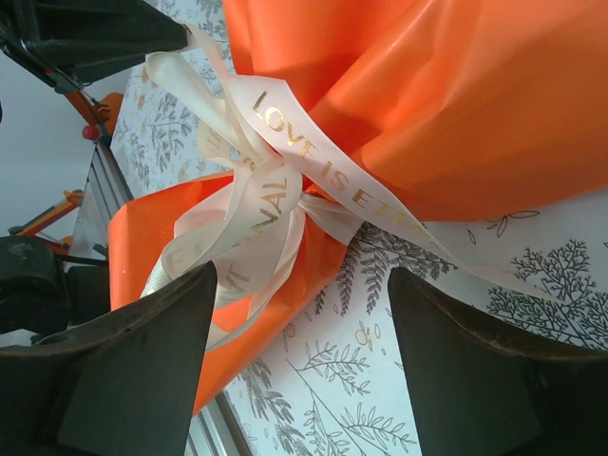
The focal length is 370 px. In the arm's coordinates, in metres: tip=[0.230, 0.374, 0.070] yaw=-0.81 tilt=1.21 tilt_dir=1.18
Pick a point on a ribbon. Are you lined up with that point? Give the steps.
Ribbon: pixel (245, 228)
Where the gripper would land if lowered vertically: (386, 276)
Error right in the image ≈ -0.004 m
Error up in the image ≈ 0.016 m
Image right, in the arm's axes = (cos(yaw), sin(yaw)) = (cos(-0.81), sin(-0.81)) = (0.689, -0.724)
Image up, in the arm's axes = (-sin(yaw), cos(yaw)) = (0.724, 0.689)
Move = error right * image right + error up * image up = -0.004 * (0.689, -0.724) + 0.016 * (0.724, 0.689) = (0.009, 0.014) m
Target = tip + move = (0.230, 0.374) + (0.009, 0.014) = (0.239, 0.388) m
Length of the move = sqrt(0.009^2 + 0.014^2) = 0.017 m
Lined up (within 0.02 m)? 0.017 < 0.02, so yes
